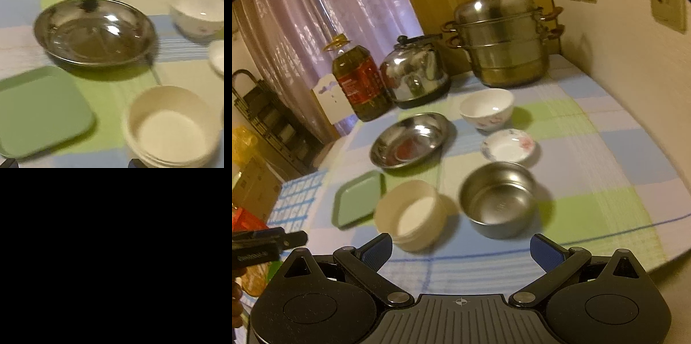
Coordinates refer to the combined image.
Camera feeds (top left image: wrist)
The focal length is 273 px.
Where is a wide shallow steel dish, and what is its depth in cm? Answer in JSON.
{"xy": [93, 34], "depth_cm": 49.4}
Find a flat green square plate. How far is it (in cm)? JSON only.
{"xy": [36, 111], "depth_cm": 38.3}
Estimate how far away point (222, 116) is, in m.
0.36
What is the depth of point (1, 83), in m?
0.41
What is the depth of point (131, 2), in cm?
58.1
